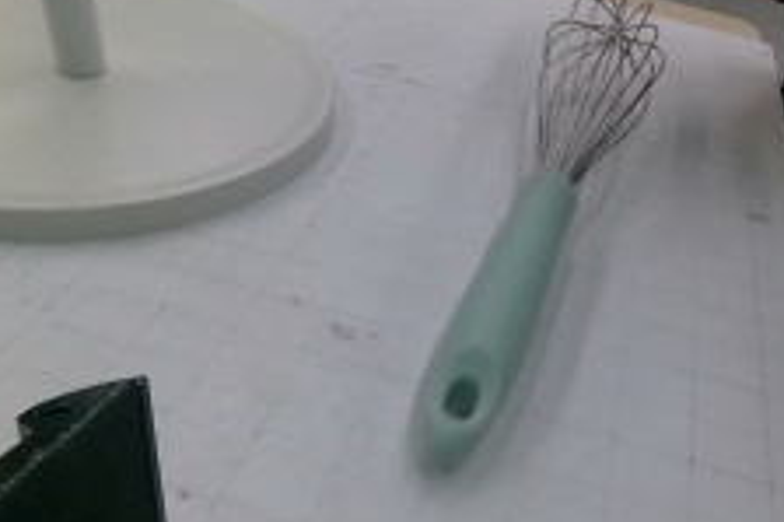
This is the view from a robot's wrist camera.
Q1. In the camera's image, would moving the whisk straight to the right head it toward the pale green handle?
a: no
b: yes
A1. a

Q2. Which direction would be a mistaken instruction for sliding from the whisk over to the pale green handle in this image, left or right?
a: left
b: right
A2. b

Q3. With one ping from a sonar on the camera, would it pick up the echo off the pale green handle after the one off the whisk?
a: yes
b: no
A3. b

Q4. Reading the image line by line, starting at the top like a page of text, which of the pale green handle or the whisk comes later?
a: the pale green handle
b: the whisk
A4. a

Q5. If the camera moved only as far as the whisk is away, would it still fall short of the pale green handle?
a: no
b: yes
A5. a

